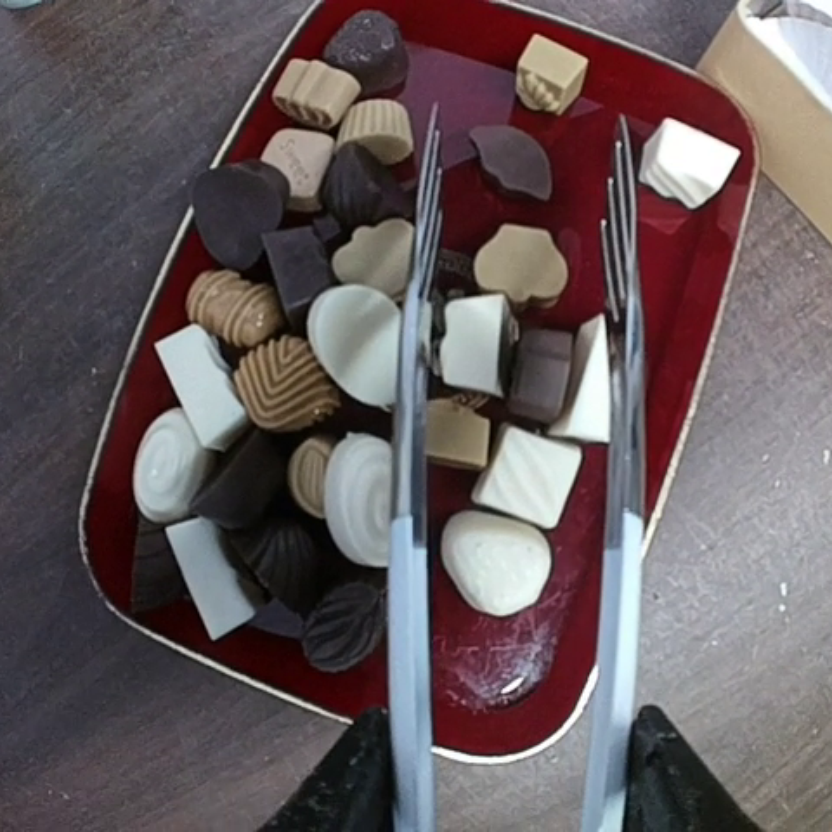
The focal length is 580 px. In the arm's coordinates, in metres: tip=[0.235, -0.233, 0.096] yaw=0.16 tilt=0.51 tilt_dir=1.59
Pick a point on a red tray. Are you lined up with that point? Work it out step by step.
Red tray: pixel (513, 676)
Going straight down, the gripper lands at: (488, 620)
Gap right in the image ~ 0.008 m
Gap up in the image ~ -0.020 m
Image right, in the arm's axes = (cos(yaw), sin(yaw)) = (cos(0.16), sin(0.16)) = (0.987, 0.159)
Image up, in the arm's axes = (-sin(yaw), cos(yaw)) = (-0.159, 0.987)
Move = gap right * image right + gap up * image up = 0.008 * (0.987, 0.159) + (-0.020) * (-0.159, 0.987) = (0.011, -0.018) m
Target = tip + move = (0.235, -0.233) + (0.011, -0.018) = (0.246, -0.251) m
Length of the move = sqrt(0.011**2 + (-0.018)**2) = 0.021 m
Lined up (within 0.02 m)? 0.021 >= 0.02, so no
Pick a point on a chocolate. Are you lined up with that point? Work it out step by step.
Chocolate: pixel (368, 47)
Going straight down, the gripper lands at: (488, 620)
Gap right in the image ~ -0.044 m
Gap up in the image ~ 0.188 m
Image right, in the arm's axes = (cos(yaw), sin(yaw)) = (cos(0.16), sin(0.16)) = (0.987, 0.159)
Image up, in the arm's axes = (-sin(yaw), cos(yaw)) = (-0.159, 0.987)
Move = gap right * image right + gap up * image up = -0.044 * (0.987, 0.159) + 0.188 * (-0.159, 0.987) = (-0.073, 0.179) m
Target = tip + move = (0.235, -0.233) + (-0.073, 0.179) = (0.162, -0.054) m
Length of the move = sqrt((-0.073)**2 + 0.179**2) = 0.193 m
Lined up (within 0.02 m)? 0.193 >= 0.02, so no
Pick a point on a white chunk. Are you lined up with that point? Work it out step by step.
White chunk: pixel (198, 371)
Going straight down, the gripper lands at: (488, 620)
Gap right in the image ~ -0.087 m
Gap up in the image ~ 0.075 m
Image right, in the arm's axes = (cos(yaw), sin(yaw)) = (cos(0.16), sin(0.16)) = (0.987, 0.159)
Image up, in the arm's axes = (-sin(yaw), cos(yaw)) = (-0.159, 0.987)
Move = gap right * image right + gap up * image up = -0.087 * (0.987, 0.159) + 0.075 * (-0.159, 0.987) = (-0.098, 0.060) m
Target = tip + move = (0.235, -0.233) + (-0.098, 0.060) = (0.137, -0.173) m
Length of the move = sqrt((-0.098)**2 + 0.060**2) = 0.115 m
Lined up (within 0.02 m)? 0.115 >= 0.02, so no
